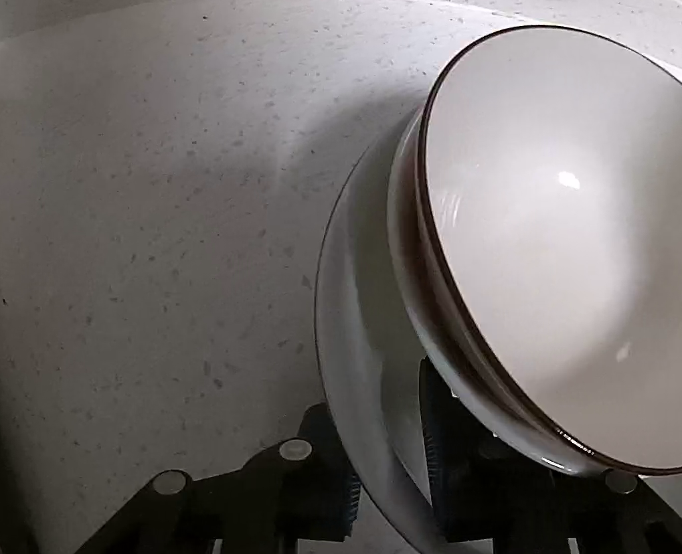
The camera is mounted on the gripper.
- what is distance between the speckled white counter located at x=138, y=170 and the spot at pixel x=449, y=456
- 6.6 inches
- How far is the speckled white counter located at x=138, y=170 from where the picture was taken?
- 6.6 inches
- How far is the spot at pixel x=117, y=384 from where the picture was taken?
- 5.4 inches
